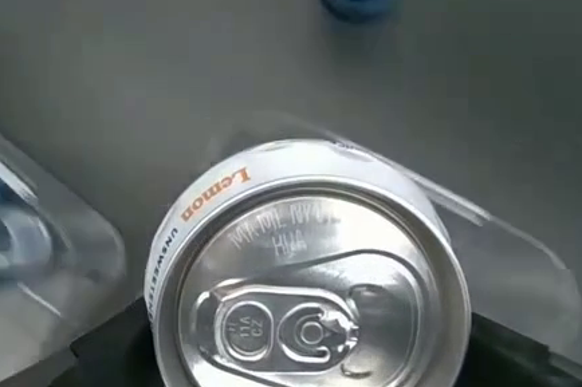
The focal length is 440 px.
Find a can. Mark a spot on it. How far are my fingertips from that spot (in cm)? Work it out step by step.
Where the fingertips would meet: at (296, 308), depth ≈ 10.9 cm
Can: at (305, 292), depth ≈ 8.2 cm
Ahead = object depth - fingertip depth = 8.2 - 10.9 = -2.7 cm
Right of the fingertips ≈ -0.1 cm
Down from the fingertips ≈ -0.8 cm
Total distance = √(ahead² + right² + down²) = √((-2.7)² + (-0.1)² + (-0.8)²) = 2.8 cm
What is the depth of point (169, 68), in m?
0.297
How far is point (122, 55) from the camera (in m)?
0.298
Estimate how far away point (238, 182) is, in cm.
8.1
